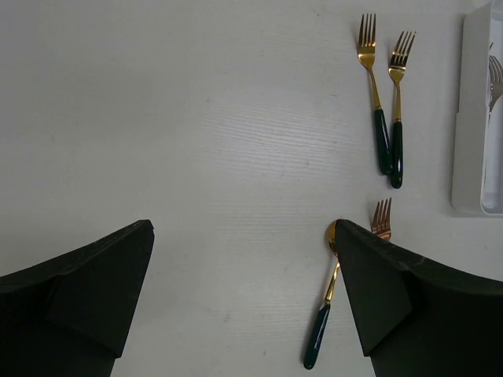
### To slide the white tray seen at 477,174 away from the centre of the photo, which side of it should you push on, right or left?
Left.

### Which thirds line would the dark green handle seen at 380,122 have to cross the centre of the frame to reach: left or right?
Left.

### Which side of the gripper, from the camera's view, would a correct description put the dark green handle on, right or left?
Right.

